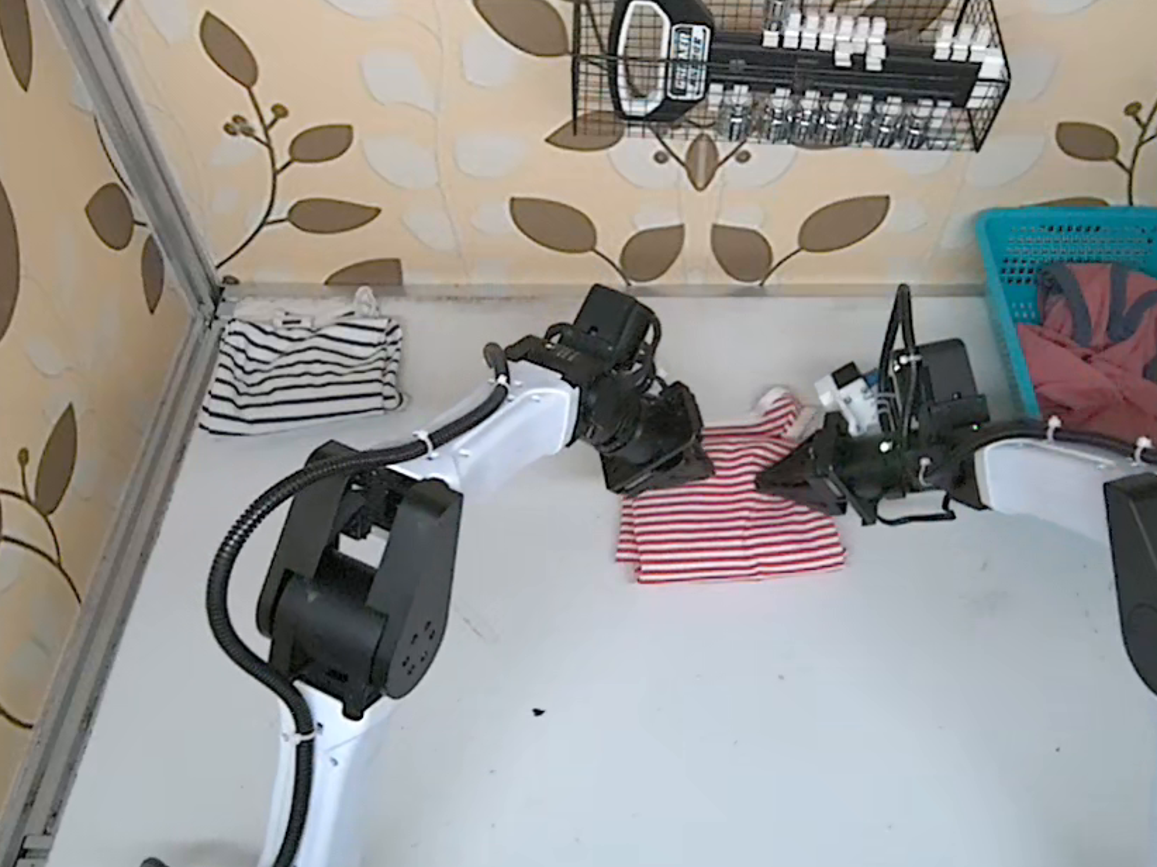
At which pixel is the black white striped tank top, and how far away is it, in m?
(283, 368), 1.122 m
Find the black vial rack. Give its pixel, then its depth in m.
(814, 78), 0.849 m
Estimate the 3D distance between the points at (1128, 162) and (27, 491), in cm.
115.3
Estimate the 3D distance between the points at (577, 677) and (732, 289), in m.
0.49
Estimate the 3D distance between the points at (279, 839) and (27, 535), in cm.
47.1
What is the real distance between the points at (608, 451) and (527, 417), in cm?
18.9
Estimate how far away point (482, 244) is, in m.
1.22
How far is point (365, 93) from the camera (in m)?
1.06
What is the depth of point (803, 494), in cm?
93.7
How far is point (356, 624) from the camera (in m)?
0.57
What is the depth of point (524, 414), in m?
0.69
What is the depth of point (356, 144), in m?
1.11
